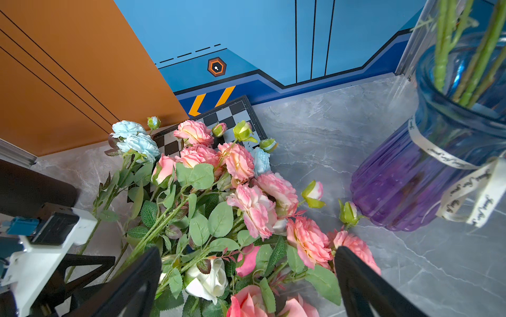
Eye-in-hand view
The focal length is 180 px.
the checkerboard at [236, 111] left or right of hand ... left
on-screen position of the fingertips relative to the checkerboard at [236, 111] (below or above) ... below
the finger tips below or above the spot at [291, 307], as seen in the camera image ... above
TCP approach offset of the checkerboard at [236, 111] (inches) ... 14.5
